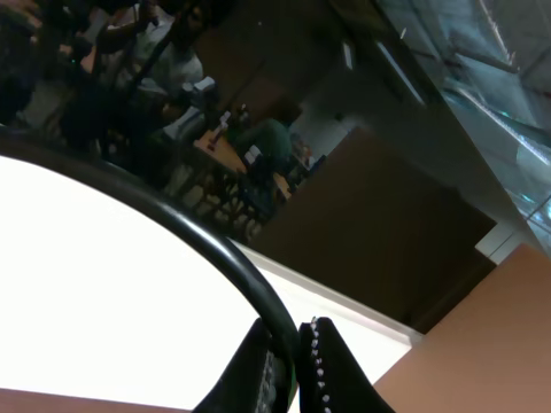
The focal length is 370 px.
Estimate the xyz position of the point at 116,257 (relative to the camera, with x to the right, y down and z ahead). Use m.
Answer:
(-0.230, 0.074, 0.553)

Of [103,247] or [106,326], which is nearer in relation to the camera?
[103,247]

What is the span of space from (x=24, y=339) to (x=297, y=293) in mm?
462

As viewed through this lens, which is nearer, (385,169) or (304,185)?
(304,185)

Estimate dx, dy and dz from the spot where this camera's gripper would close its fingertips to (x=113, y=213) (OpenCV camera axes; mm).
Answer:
(-224, -24, 422)

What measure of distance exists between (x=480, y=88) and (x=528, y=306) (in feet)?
9.055

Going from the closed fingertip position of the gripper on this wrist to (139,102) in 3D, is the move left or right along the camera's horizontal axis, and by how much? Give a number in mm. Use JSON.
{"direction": "left", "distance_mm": 184}

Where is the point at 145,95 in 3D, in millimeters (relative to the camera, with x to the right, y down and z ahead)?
(-172, -147, 503)

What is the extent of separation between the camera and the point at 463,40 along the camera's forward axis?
2764 millimetres

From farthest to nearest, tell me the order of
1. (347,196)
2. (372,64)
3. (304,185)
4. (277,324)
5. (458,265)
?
1. (458,265)
2. (347,196)
3. (304,185)
4. (372,64)
5. (277,324)

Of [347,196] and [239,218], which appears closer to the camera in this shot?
[239,218]

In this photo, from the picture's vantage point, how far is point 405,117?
68.2 centimetres

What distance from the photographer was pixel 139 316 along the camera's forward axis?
2.048ft

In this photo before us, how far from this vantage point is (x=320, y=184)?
0.686 metres

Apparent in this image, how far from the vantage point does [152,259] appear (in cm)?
57.7

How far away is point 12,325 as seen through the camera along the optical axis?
0.546 metres

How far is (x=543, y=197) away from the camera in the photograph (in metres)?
3.525

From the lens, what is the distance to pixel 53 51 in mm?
436

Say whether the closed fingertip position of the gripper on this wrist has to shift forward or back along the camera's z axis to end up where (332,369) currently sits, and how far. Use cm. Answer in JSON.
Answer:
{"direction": "back", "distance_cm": 2.8}

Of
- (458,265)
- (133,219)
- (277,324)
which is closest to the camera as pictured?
(277,324)

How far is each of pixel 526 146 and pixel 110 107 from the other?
3710 millimetres

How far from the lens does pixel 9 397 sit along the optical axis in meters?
0.601

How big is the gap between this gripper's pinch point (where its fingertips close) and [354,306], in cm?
84.1

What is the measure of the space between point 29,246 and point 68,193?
9.1cm

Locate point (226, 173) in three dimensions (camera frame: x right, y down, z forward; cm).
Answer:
(-7.7, -5.3, 60.6)

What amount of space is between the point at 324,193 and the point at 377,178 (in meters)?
0.117

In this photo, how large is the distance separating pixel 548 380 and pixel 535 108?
9.222ft
